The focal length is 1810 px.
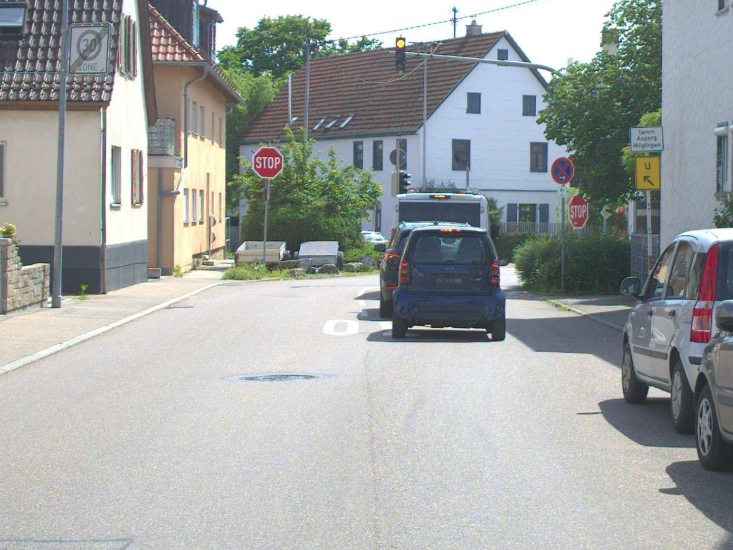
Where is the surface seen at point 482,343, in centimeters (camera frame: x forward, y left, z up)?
(2367, -152, -89)

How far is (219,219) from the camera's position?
200 feet

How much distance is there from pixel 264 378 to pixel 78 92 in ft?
66.5

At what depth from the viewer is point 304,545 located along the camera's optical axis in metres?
8.61

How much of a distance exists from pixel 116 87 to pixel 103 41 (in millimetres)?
6036

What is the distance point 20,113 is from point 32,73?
869 mm

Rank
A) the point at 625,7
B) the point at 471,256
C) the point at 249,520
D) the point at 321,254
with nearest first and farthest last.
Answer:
the point at 249,520
the point at 471,256
the point at 625,7
the point at 321,254

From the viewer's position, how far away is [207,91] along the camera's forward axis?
5581 centimetres

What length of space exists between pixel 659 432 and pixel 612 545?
5.05 metres

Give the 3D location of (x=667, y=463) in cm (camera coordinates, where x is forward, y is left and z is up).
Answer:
(1183, -197, -122)

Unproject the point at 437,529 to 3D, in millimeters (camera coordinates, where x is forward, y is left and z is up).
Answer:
(9043, -355, -1263)

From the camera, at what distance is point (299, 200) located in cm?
5869

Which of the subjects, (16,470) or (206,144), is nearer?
(16,470)

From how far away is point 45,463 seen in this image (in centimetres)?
1168

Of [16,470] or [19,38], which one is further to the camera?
[19,38]

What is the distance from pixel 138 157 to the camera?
1589 inches

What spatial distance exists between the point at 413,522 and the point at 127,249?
2974cm

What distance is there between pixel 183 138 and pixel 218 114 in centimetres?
958

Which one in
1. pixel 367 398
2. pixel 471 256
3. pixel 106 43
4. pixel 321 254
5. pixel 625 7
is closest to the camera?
pixel 367 398

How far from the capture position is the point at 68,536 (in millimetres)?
8893

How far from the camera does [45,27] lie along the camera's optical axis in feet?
125

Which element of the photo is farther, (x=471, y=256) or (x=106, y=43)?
(x=106, y=43)

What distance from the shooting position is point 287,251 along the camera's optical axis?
2177 inches
